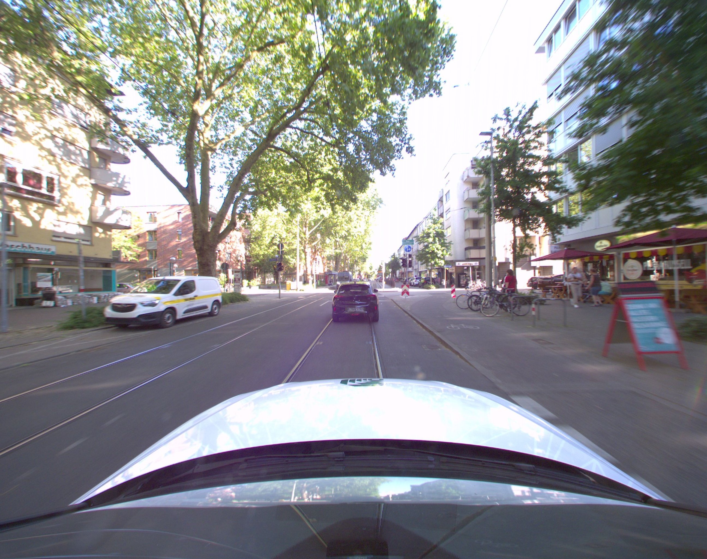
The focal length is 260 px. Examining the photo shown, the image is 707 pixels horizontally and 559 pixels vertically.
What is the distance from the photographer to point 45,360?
17.7 ft

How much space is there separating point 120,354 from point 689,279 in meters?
19.4

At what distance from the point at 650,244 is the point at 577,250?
3.88 metres

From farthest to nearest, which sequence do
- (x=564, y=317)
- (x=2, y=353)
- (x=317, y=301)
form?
(x=317, y=301) > (x=564, y=317) > (x=2, y=353)

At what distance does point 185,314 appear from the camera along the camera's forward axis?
10047mm

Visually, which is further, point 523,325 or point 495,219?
point 495,219

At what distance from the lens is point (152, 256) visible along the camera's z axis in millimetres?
42390

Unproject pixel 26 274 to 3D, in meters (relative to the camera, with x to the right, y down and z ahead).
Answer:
(-19.56, -0.19, 15.57)

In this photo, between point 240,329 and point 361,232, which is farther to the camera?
point 361,232

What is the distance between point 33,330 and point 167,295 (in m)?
4.08

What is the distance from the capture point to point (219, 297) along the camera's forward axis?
12.2 m

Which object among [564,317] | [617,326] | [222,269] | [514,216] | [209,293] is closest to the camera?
[617,326]

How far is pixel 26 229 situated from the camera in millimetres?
15607

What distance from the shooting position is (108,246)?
2055 centimetres

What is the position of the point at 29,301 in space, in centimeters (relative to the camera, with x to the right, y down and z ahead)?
(-1935, 135, 1556)

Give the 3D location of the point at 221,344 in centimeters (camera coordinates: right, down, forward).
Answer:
(-333, 159, 644)

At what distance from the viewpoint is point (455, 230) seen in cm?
3783

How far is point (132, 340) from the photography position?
285 inches

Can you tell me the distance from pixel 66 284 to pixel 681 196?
3389 cm

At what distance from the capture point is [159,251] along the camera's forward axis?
1663 inches

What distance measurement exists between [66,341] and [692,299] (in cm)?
2080

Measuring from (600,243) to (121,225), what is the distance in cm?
3259

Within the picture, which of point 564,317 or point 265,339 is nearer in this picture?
point 265,339
